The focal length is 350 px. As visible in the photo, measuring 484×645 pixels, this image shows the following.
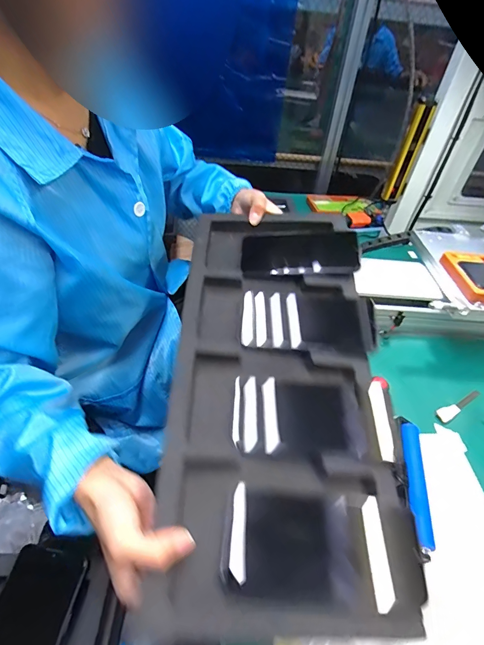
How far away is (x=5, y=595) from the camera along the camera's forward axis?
36.8 cm

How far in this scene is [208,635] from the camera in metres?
0.25

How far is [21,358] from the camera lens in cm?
41.5

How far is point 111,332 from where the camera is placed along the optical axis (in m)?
0.52

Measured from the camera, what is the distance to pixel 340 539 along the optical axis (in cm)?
29.8

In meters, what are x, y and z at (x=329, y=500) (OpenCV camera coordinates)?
(0.080, 0.163, 0.317)

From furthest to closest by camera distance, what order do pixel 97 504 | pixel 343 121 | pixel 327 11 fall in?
1. pixel 327 11
2. pixel 343 121
3. pixel 97 504

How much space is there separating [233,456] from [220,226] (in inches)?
13.42

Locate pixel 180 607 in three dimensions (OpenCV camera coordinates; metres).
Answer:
(-0.046, 0.212, 0.258)

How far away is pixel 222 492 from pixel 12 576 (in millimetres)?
271

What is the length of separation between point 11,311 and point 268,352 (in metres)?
0.29

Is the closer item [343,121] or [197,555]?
[197,555]

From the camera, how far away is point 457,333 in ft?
2.18

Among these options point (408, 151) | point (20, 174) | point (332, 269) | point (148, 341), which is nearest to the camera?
point (20, 174)

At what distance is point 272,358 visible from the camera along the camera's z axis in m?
0.40

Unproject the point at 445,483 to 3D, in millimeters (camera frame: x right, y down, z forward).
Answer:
(269, 213, 459)

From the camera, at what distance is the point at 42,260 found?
0.41m

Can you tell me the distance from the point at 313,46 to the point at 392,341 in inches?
85.45

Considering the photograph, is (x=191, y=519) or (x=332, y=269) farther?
(x=332, y=269)

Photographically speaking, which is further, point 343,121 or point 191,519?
point 343,121

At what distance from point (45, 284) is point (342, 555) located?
16.31 inches

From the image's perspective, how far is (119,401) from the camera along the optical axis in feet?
1.98

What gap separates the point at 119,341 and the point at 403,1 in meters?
1.18
